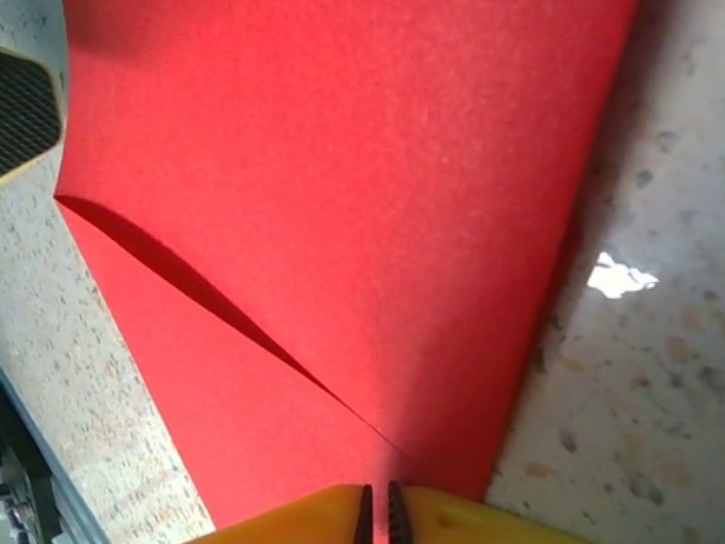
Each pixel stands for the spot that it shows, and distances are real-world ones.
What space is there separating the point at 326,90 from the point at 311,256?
23mm

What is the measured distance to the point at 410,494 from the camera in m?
0.083

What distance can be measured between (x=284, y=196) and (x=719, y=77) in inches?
2.17

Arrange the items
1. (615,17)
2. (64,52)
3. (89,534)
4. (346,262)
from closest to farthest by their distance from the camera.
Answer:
(615,17) → (346,262) → (64,52) → (89,534)

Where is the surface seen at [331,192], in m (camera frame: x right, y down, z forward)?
(-0.004, -0.010, 0.082)

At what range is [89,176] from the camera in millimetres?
129

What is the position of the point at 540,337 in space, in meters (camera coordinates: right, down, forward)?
(0.019, 0.007, 0.069)

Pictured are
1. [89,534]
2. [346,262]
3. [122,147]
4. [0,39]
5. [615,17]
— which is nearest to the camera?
[615,17]

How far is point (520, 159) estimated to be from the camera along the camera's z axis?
6.2 cm

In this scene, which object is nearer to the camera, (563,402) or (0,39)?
(563,402)

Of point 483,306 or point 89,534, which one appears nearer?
point 483,306

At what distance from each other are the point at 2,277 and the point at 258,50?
0.808 ft

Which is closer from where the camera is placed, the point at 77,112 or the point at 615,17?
the point at 615,17

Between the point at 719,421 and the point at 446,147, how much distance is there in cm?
3.6

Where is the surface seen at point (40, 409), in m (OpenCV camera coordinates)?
(-0.146, 0.063, 0.298)

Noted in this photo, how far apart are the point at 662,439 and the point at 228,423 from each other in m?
0.085

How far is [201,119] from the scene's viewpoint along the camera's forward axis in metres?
0.097

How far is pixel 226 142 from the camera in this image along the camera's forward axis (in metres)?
0.094

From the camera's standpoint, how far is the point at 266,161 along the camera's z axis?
0.090 m

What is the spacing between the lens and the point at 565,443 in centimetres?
7.0

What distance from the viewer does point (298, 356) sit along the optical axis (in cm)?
9.9

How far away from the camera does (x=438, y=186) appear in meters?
0.070
